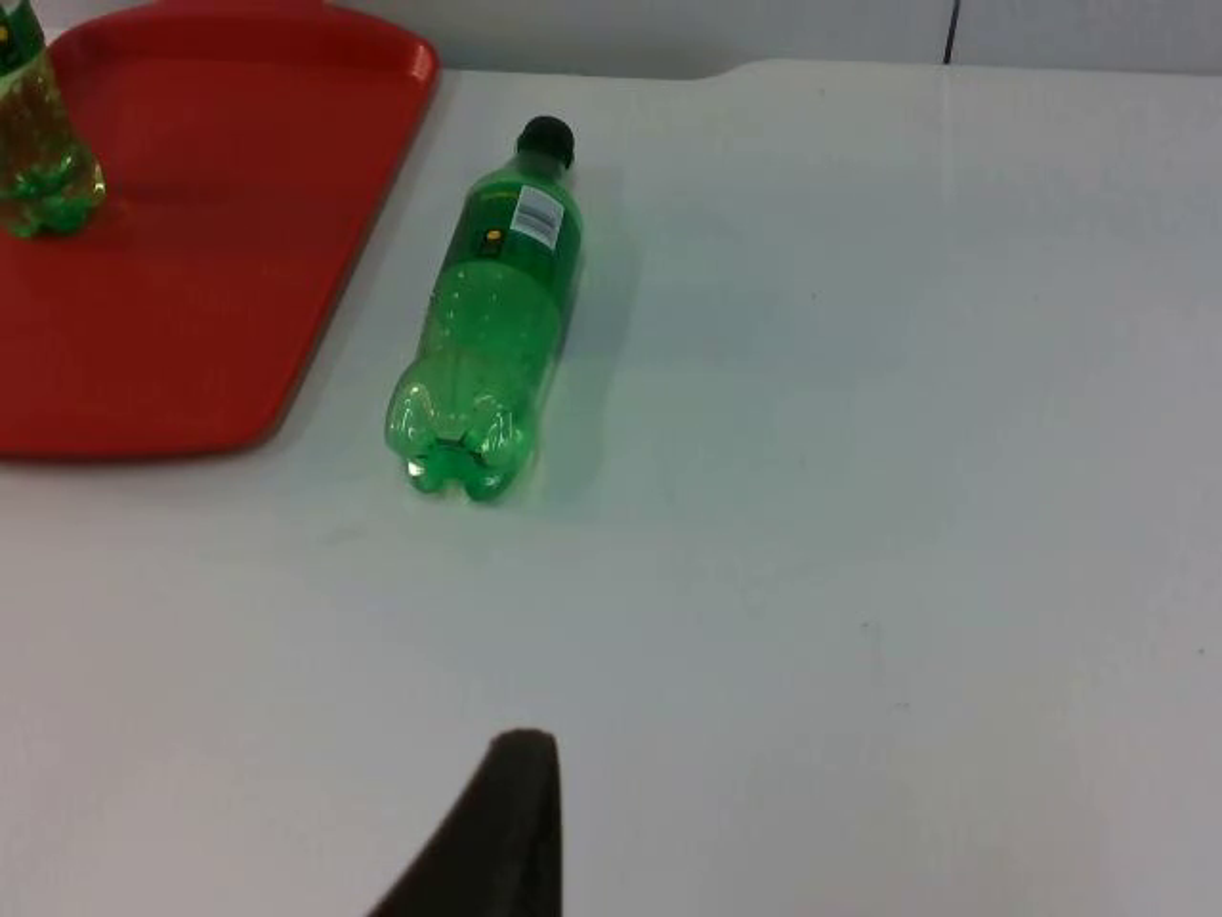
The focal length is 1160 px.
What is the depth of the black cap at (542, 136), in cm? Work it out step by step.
Real size: about 2.8 cm
Opposite edges: (523, 130), (574, 147)
Size in the image = sqrt((574 - 523)^2 + (147 - 130)^2) = 54 px
Depth = focal length * real size / size in the image = 1160 * 2.8 / 54 = 60.1 cm
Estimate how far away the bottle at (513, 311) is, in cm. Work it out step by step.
Real size: about 6.2 cm
Opposite edges: (433, 290), (564, 325)
Size in the image = sqrt((564 - 433)^2 + (325 - 290)^2) = 136 px
Depth = focal length * real size / size in the image = 1160 * 6.2 / 136 = 52.9 cm
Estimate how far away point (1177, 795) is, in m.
0.411
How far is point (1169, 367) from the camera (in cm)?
54.5
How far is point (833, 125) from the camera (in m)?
0.683
